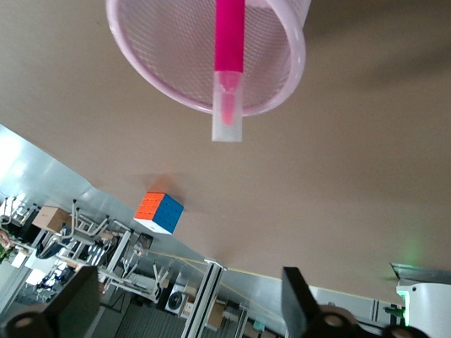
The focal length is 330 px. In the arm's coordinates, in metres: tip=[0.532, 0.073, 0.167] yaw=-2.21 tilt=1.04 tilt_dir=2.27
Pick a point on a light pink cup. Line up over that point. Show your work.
Light pink cup: at (159, 56)
Spot straight below the gripper: (278, 42)
Error right in the picture ~ -0.052 m
Error up in the picture ~ 0.043 m, ignoring height (the point only appears below the landing spot because of the viewpoint)
Picture right, in the arm's axes = (cos(yaw), sin(yaw)) = (cos(-2.21), sin(-2.21)) = (-0.597, -0.803)
Picture up, in the arm's axes = (-sin(yaw), cos(yaw)) = (0.803, -0.597)
Move = error right * picture right + error up * picture up = -0.052 * (-0.597, -0.803) + 0.043 * (0.803, -0.597) = (0.066, 0.016) m
New position = tip + move = (0.532, 0.073) + (0.066, 0.016) = (0.598, 0.089) m
Distance to move = sqrt(0.066**2 + 0.016**2) = 0.068 m
Lined up to begin with (within 0.02 m)? 0.068 >= 0.02, so no
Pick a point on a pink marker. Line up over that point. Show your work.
Pink marker: at (228, 22)
Spot straight below the gripper: (278, 42)
Error right in the picture ~ -0.017 m
Error up in the picture ~ 0.068 m
Picture right, in the arm's axes = (cos(yaw), sin(yaw)) = (cos(-2.21), sin(-2.21)) = (-0.597, -0.803)
Picture up, in the arm's axes = (-sin(yaw), cos(yaw)) = (0.803, -0.597)
Move = error right * picture right + error up * picture up = -0.017 * (-0.597, -0.803) + 0.068 * (0.803, -0.597) = (0.065, -0.027) m
New position = tip + move = (0.532, 0.073) + (0.065, -0.027) = (0.597, 0.046) m
Distance to move = sqrt(0.065**2 + (-0.027)**2) = 0.070 m
Lined up to begin with (within 0.02 m)? 0.070 >= 0.02, so no
